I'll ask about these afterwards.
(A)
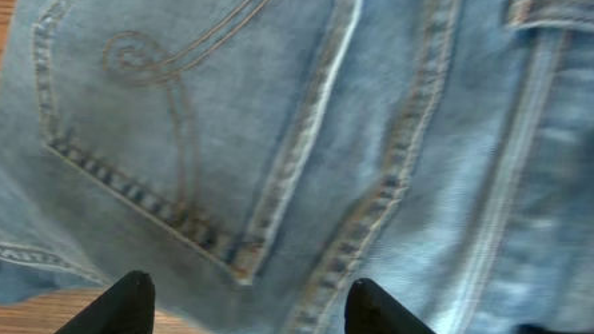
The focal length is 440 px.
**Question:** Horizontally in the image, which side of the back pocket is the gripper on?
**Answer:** right

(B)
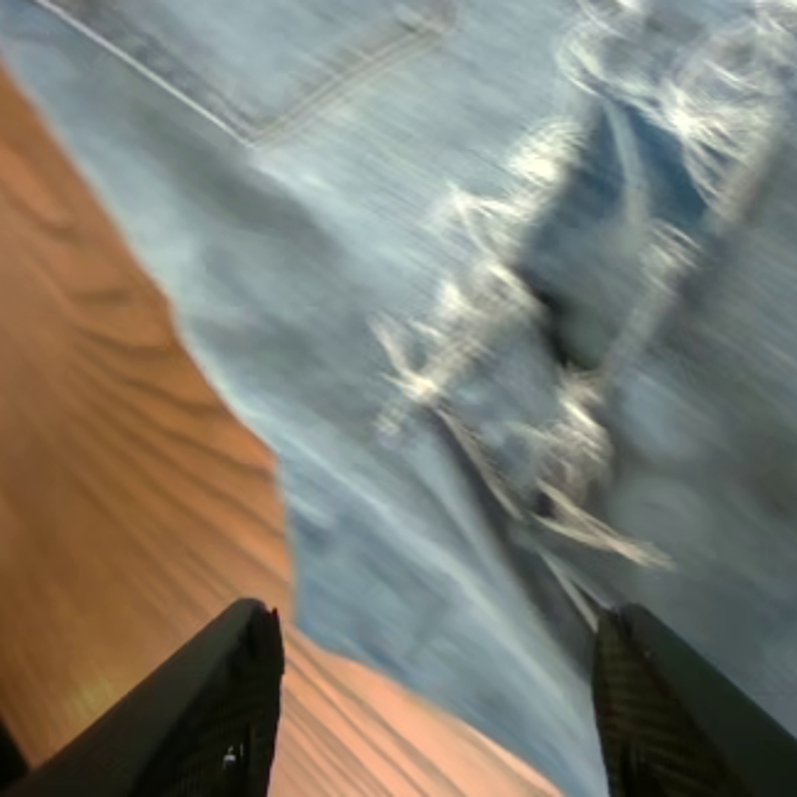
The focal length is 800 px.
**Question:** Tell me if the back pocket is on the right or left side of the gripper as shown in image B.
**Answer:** left

